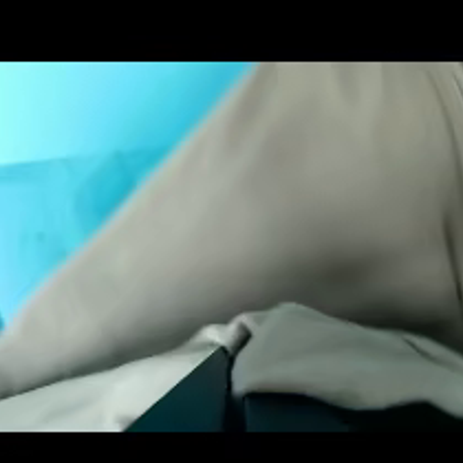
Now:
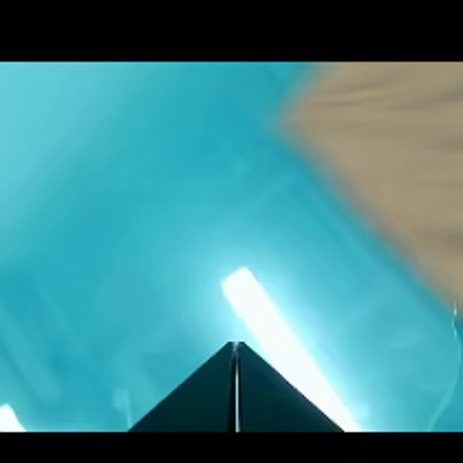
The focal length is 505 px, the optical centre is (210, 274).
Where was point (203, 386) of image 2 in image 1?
on the gripper
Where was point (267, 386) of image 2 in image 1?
on the gripper
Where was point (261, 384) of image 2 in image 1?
on the gripper
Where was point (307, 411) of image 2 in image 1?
on the gripper
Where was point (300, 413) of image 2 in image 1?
on the gripper
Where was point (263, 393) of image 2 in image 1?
on the gripper
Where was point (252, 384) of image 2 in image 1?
on the gripper
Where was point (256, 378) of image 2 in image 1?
on the gripper
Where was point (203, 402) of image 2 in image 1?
on the gripper
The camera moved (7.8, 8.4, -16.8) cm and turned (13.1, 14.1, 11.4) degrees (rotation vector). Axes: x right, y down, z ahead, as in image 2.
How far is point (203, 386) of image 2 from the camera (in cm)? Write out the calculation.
In image 1: it moves with the camera, so can't triangulate
Depth by eye ~ 15.3 cm
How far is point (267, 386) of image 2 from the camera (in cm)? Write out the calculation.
In image 1: it moves with the camera, so can't triangulate
Depth by eye ~ 15.3 cm
